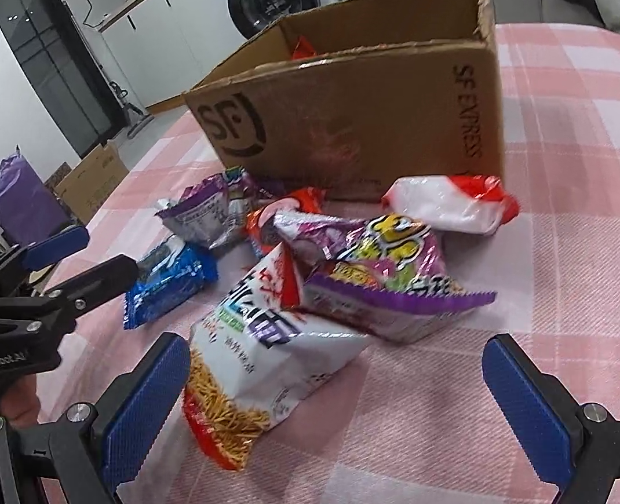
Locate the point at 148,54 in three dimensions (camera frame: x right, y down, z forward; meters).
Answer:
(-1.204, -1.405, 2.107)

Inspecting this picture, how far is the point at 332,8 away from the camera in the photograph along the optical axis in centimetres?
26.1

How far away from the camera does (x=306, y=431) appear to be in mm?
145

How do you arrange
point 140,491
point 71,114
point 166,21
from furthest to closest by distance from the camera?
point 71,114, point 166,21, point 140,491

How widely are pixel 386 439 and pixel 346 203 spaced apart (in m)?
0.153

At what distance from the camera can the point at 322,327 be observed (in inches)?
5.15

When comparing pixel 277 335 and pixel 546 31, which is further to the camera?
pixel 546 31

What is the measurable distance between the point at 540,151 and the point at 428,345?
0.158 meters

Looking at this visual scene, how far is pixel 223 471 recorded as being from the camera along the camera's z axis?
0.473ft

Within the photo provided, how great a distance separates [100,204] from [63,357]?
1357 mm

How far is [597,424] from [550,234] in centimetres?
13.3

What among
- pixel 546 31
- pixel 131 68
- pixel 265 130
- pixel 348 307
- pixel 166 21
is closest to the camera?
pixel 348 307

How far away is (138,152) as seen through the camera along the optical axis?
212.4cm

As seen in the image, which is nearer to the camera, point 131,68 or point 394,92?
point 394,92

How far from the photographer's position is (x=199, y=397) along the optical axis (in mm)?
135

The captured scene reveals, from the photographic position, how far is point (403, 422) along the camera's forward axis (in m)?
0.133

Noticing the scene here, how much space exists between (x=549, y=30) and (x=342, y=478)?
531 millimetres

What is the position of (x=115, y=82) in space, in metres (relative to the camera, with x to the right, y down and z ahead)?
(-1.586, -1.323, 2.308)

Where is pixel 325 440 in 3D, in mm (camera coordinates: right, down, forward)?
(5, 82, 139)

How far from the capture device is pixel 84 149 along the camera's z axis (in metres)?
2.202

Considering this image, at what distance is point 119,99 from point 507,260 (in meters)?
3.001

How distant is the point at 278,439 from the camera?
0.147m

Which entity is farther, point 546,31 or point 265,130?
point 546,31
